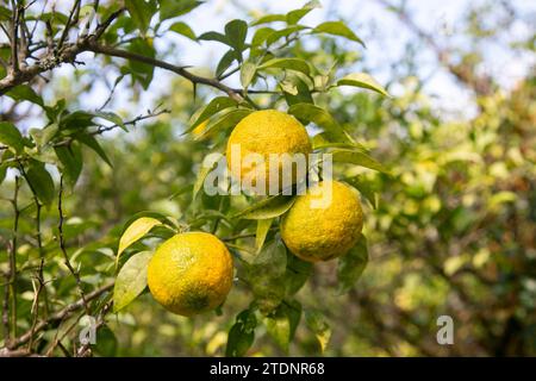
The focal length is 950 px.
Operator: need width of the yellow-green fruit at pixel x=191, y=273
Measure in centimetres.
Robot: About 6.4cm.
Operator: need width of the green leaf at pixel x=268, y=275
Measure in centimetres.
Robot: About 3.1cm.
Operator: I'm wondering how far the twig at pixel x=14, y=260 is from the green leaf at pixel x=268, y=275. Measure in centimetres.
Robot: roughly 22.8cm
Operator: how far the yellow-green fruit at pixel x=191, y=273 from the sunlit leaf at pixel x=131, y=280
Measure in centimetres.
Robot: Just about 5.4cm.
Operator: Camera distance of the yellow-green fruit at pixel x=191, y=273? Measure in centimetres.
Robot: 69.6cm from the camera.
